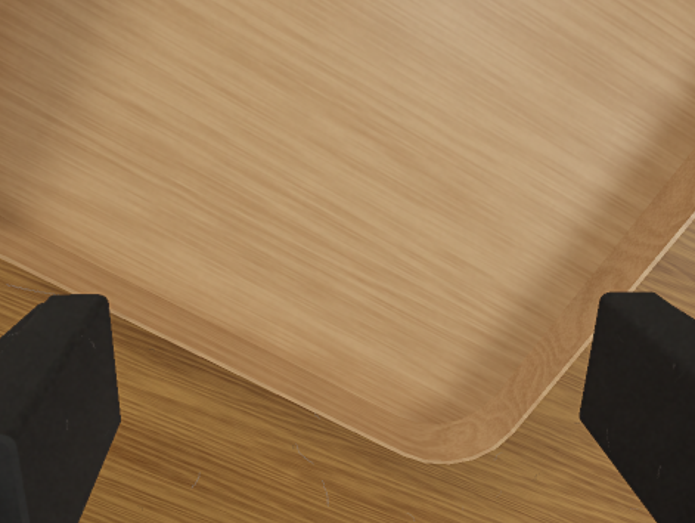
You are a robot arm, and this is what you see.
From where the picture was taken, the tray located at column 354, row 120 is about 10.7 in away.
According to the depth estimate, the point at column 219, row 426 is 13.3 in from the camera.
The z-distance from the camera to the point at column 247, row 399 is 13.0 in.
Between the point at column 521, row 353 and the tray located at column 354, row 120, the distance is 5.8 in.
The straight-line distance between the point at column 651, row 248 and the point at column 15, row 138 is 11.3 in.
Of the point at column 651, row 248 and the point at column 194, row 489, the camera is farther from the point at column 194, row 489.
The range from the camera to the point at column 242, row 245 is 11.5 in.
